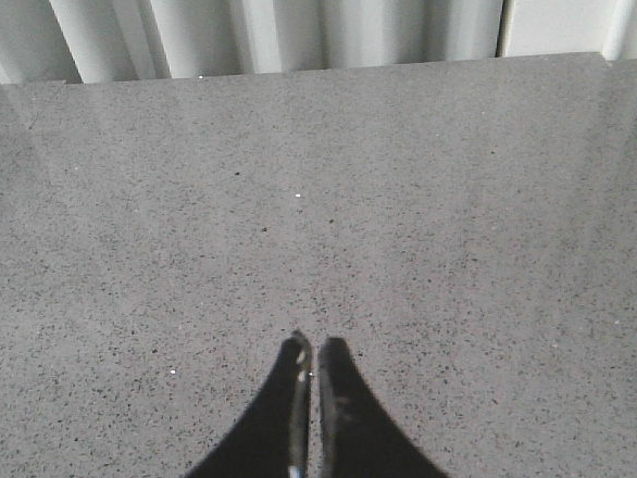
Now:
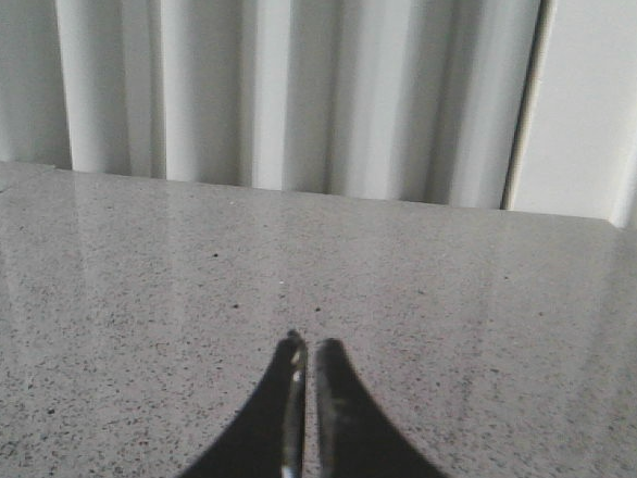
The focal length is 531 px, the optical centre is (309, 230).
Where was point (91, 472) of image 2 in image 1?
[196, 393]
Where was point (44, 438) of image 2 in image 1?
[157, 372]
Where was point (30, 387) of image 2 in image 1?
[133, 333]
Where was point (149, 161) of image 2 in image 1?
[149, 56]
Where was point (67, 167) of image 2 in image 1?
[77, 81]
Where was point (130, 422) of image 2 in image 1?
[211, 350]
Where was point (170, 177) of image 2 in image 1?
[174, 75]
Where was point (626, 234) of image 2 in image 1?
[615, 69]
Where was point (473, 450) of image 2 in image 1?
[453, 335]
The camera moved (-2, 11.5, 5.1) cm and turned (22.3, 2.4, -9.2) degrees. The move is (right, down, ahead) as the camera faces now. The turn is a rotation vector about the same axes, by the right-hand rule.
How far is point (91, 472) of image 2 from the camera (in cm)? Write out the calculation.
Match in image 1: (196, 393)
Lens distortion: small
Corrected for the turn = (196, 393) rotated by (-22.3, -2.4, 9.2) degrees = (94, 639)
Shift in y = 639 - 472 = 167 px
Pixels from centre = 639 - 230 = 409 px
Depth = (focal length * move down - pixels from centre * move ahead) / shift = (531 * 11.5 - 409 * 5.1) / 167 = (6106.5 - 2085.9) / 167 = 4020.6 / 167 = 24.1 cm
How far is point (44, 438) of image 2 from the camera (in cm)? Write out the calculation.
Match in image 1: (157, 372)
Lens distortion: small
Corrected for the turn = (157, 372) rotated by (-22.3, -2.4, 9.2) degrees = (54, 600)
Shift in y = 600 - 438 = 162 px
Pixels from centre = 600 - 230 = 370 px
Depth = (focal length * move down - pixels from centre * move ahead) / shift = (531 * 11.5 - 370 * 5.1) / 162 = (6106.5 - 1887) / 162 = 4219.5 / 162 = 26.0 cm
